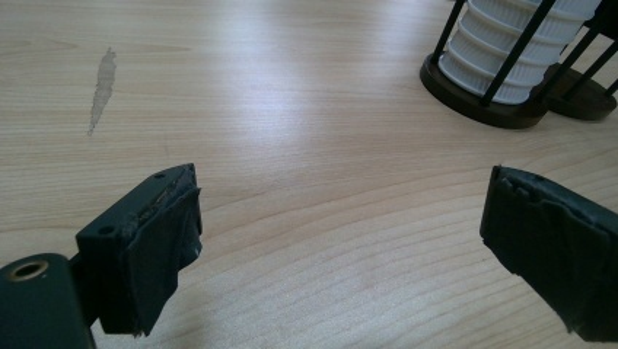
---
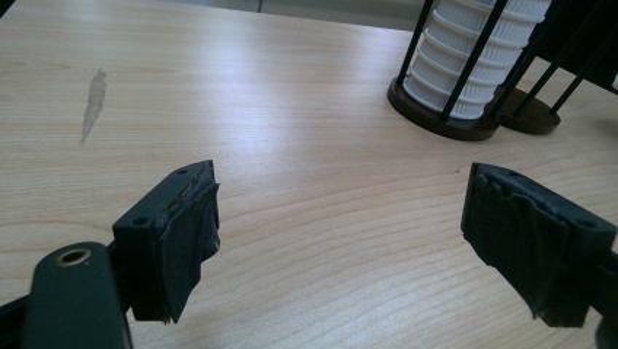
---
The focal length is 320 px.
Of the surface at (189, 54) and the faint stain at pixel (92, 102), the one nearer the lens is the faint stain at pixel (92, 102).
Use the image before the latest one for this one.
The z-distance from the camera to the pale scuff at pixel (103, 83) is 18.9 cm.
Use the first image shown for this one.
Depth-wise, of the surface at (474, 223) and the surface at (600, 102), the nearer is the surface at (474, 223).
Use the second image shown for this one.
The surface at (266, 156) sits 19.9 cm from the camera.
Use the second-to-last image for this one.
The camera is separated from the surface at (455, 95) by 24.5 cm.
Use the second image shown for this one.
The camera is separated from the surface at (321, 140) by 22.7 cm.
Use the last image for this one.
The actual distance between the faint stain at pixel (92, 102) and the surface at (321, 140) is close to 15.2 cm.
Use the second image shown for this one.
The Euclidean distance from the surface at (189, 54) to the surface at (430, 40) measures 21.2 cm.
